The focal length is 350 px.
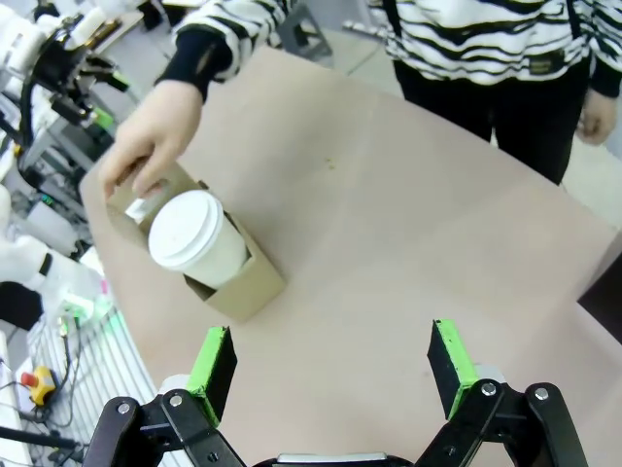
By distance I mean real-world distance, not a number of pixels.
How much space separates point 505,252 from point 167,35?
15.464 feet

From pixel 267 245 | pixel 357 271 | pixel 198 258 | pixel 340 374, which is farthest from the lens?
pixel 267 245

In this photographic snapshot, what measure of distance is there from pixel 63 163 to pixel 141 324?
86.64 inches

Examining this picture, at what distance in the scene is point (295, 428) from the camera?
374 millimetres

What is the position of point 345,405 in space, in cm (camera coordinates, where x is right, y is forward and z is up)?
(3.8, 37.0, -18.5)

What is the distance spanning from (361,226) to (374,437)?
0.878 feet

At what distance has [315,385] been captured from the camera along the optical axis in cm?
39.2

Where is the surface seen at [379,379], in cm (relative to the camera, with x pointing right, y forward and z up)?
(7.6, 37.2, -15.5)

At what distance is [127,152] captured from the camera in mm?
322

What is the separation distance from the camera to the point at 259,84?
723 millimetres

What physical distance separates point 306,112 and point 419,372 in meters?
0.478

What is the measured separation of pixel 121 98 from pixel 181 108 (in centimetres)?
333.1

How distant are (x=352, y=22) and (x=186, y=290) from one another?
8.013 ft

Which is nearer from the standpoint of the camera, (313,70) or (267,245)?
(267,245)

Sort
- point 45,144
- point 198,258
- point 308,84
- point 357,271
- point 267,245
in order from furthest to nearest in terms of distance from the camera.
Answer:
point 45,144 > point 308,84 > point 267,245 > point 357,271 > point 198,258

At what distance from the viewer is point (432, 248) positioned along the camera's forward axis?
0.423 m

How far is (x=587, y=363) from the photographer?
11.53 inches

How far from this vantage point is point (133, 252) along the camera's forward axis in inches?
23.70

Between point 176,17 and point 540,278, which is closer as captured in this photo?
point 540,278

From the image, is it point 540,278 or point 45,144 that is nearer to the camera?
point 540,278

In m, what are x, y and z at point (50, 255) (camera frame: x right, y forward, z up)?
(-0.602, 0.660, -0.032)

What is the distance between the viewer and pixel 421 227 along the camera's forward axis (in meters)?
0.442

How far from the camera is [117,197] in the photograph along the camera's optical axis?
355 millimetres
